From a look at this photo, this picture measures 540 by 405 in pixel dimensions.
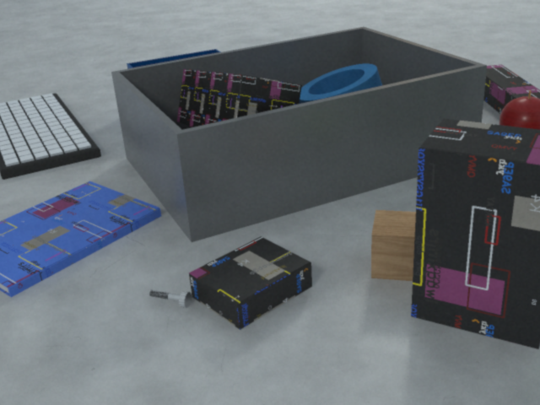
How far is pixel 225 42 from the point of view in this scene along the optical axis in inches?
56.66

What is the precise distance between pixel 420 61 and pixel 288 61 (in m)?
0.186

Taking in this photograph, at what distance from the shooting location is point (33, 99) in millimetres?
1098

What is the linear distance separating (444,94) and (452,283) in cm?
30.8

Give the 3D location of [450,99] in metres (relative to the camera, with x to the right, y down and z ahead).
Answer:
(0.209, -0.119, 0.758)

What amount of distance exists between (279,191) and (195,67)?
264mm

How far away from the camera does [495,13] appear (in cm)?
153.7

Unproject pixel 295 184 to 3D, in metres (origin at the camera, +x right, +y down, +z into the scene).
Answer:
(0.028, -0.020, 0.709)

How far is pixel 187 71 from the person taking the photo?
2.759 feet

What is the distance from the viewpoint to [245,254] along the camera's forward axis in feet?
1.968

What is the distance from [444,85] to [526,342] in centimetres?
34.1

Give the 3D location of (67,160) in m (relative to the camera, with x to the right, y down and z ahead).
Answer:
(-0.271, -0.056, 0.878)

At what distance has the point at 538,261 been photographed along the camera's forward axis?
18.53 inches

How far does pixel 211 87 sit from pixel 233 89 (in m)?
0.066

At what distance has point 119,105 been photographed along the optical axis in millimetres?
842

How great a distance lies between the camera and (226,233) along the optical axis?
0.692 metres

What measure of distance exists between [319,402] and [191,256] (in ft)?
0.777

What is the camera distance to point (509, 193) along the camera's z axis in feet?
1.507
